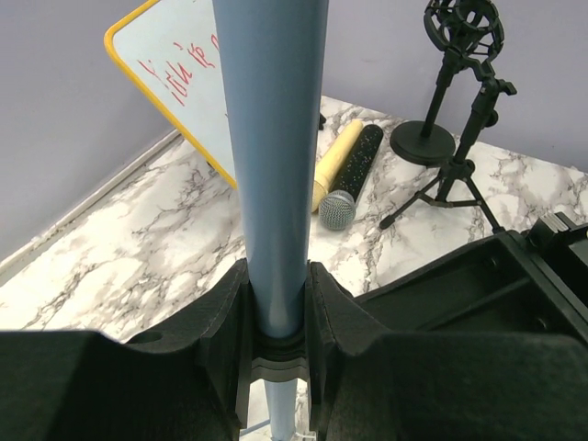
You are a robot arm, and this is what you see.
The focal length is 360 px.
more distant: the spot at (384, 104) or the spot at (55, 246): The spot at (384, 104).
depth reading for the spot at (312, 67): 6.1 cm.
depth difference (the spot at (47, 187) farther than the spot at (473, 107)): 6.5 cm.
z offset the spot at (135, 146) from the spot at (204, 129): 17.3 cm.
